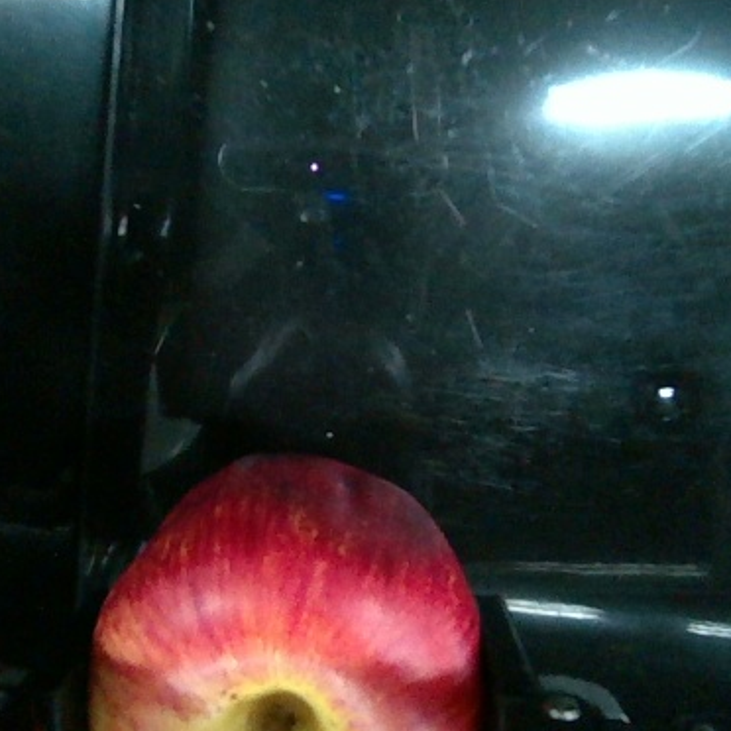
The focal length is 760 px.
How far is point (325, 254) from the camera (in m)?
0.19
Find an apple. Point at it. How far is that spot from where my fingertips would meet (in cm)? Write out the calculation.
Where the fingertips would meet: pixel (296, 652), depth: about 16.4 cm
Apple: pixel (283, 678), depth: about 11.6 cm
Ahead = object depth - fingertip depth = 11.6 - 16.4 = -4.8 cm
Right of the fingertips: about 0.1 cm
Down from the fingertips: about -1.4 cm
Straight-line distance = sqrt(ahead^2 + right^2 + down^2) = sqrt((-4.8)^2 + 0.1^2 + (-1.4)^2) = 5.0 cm
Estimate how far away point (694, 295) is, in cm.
19.2
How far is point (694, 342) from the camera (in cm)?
19.5
